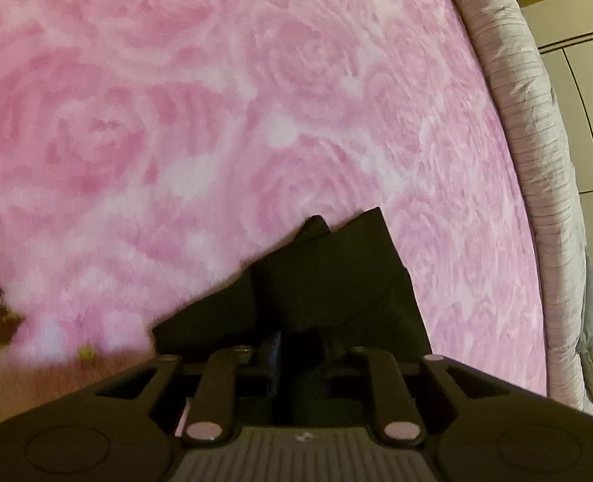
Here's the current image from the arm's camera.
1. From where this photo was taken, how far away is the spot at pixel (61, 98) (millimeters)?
About 111 millimeters
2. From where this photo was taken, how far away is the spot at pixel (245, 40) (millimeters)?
About 178 millimeters
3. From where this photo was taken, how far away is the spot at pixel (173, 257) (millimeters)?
About 141 millimeters
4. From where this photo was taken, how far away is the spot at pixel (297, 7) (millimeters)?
About 214 millimeters
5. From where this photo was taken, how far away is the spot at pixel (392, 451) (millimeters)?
About 53 millimeters
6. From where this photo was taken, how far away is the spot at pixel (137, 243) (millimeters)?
About 131 millimeters
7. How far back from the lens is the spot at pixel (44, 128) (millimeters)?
About 106 millimeters
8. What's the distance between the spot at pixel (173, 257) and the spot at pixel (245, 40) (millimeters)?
About 136 millimeters
